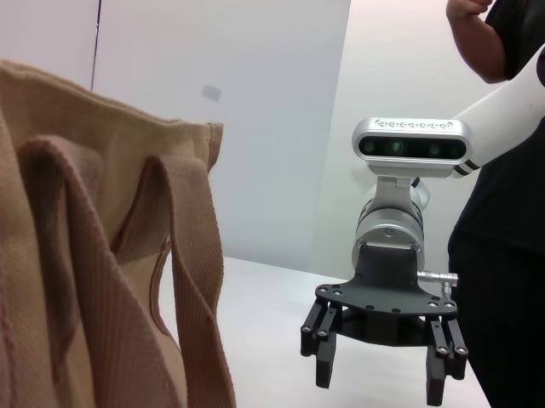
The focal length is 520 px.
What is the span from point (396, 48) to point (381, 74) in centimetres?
8.6

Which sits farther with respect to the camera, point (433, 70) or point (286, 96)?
point (433, 70)

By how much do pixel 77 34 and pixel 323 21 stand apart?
0.40 metres

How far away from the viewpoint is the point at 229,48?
2.889 feet

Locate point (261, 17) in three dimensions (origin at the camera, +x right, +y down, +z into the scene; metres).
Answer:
(-0.008, -0.314, 0.864)

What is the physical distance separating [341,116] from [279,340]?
1125mm

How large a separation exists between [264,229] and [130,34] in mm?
406

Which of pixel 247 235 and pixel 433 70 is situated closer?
pixel 247 235

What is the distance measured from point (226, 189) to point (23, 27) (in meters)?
0.40

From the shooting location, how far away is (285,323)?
63.5cm

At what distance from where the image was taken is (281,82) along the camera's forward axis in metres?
0.89

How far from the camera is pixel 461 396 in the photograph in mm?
506

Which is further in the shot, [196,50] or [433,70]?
[433,70]

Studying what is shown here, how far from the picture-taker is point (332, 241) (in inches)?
65.37

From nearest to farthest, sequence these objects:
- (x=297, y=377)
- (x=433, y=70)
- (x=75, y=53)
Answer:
(x=297, y=377) < (x=75, y=53) < (x=433, y=70)

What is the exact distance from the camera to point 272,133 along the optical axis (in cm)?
90.3

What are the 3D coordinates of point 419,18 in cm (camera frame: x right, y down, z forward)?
(44.4, -54.9, 152.5)

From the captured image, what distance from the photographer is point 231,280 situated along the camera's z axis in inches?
30.64

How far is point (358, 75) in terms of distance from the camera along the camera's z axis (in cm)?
157.2

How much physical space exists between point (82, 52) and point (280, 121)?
0.35 meters

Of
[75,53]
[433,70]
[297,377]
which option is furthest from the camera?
[433,70]

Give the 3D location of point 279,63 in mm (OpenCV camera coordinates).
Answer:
(22, -243, 880)

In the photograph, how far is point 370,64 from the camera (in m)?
1.56
